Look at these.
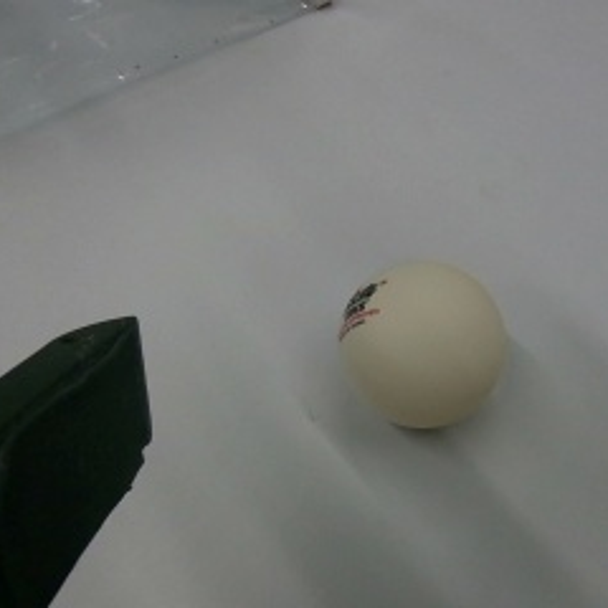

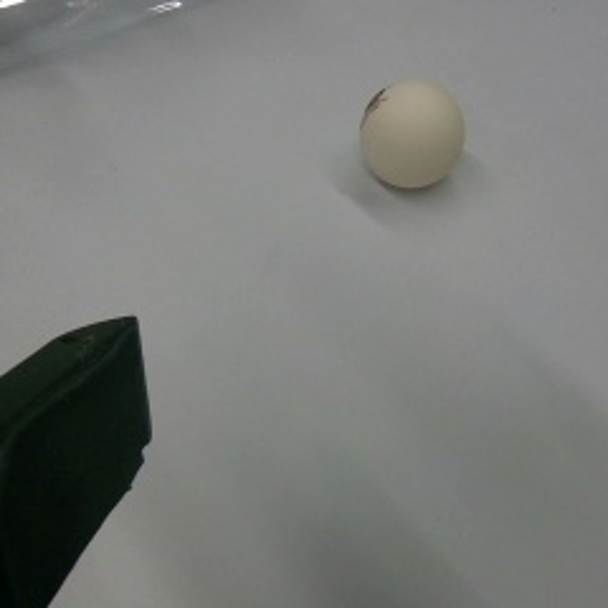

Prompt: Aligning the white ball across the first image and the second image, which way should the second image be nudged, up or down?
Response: down

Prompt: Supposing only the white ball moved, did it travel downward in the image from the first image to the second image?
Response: no

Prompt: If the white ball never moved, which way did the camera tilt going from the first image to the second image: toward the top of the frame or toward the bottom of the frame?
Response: toward the bottom of the frame

